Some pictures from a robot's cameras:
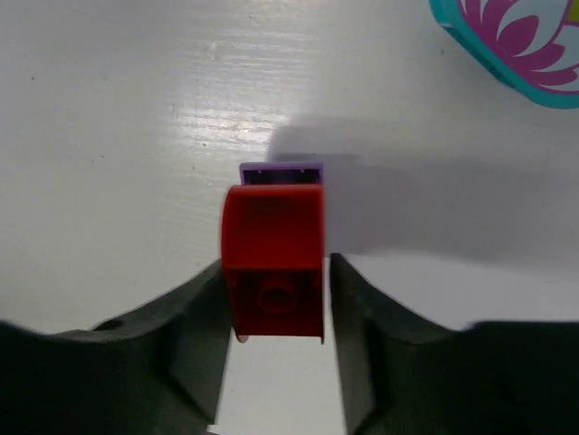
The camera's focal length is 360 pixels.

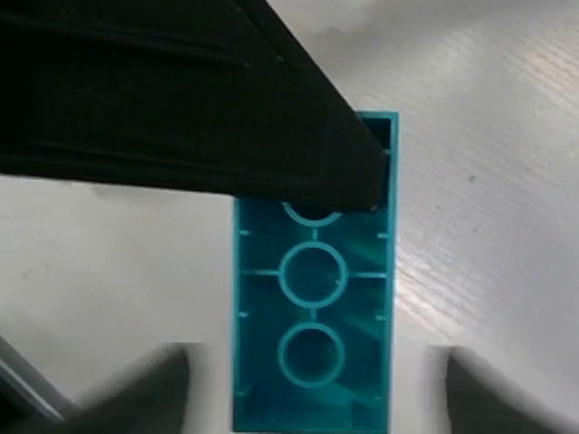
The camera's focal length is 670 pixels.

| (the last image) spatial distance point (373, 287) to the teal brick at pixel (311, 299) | 1.3 cm |
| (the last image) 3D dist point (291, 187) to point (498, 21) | 24.2 cm |
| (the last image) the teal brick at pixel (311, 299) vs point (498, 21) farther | point (498, 21) |
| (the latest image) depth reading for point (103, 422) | 10.2 cm |
